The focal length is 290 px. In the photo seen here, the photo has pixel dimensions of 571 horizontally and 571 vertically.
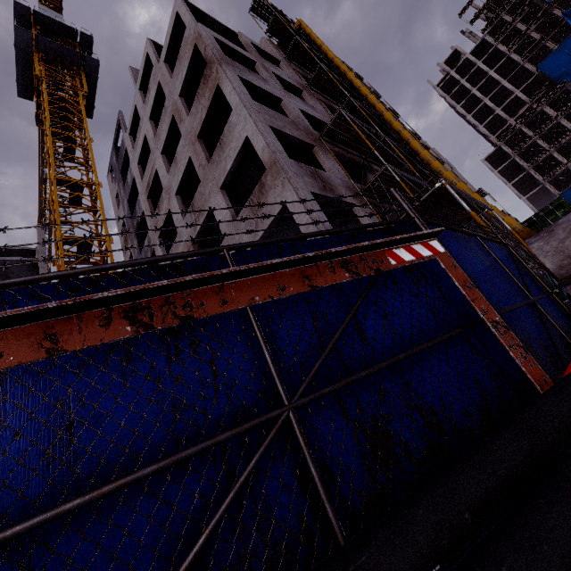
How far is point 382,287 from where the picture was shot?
2.33 meters

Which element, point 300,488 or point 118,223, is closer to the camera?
point 300,488

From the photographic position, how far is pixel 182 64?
16.4 m

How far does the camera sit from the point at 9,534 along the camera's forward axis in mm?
1034

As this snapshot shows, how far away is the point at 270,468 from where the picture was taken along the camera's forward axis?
4.75ft

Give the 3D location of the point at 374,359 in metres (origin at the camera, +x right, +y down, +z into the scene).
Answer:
(0.61, 0.51, 1.95)

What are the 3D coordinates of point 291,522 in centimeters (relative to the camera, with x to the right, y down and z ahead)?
(3, 112, 135)

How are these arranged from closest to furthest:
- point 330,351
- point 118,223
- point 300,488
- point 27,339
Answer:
1. point 27,339
2. point 300,488
3. point 330,351
4. point 118,223

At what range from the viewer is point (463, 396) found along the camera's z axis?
1989 mm

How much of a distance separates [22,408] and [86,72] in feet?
117

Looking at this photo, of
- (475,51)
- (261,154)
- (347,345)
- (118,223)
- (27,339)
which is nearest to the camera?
(27,339)

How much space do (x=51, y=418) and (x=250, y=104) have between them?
1357 centimetres

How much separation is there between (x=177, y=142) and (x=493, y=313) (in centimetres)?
2223

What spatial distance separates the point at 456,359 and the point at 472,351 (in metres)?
0.24

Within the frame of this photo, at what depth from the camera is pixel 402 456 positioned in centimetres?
163

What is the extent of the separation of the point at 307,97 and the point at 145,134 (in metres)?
12.3

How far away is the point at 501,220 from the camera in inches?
351

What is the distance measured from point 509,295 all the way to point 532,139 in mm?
74259

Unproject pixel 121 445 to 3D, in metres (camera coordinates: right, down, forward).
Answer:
(-0.75, 0.74, 1.31)

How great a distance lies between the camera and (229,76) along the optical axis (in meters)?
13.0

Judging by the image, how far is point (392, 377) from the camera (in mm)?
1915

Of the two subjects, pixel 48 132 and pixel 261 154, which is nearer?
pixel 261 154

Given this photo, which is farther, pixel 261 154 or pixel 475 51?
pixel 475 51
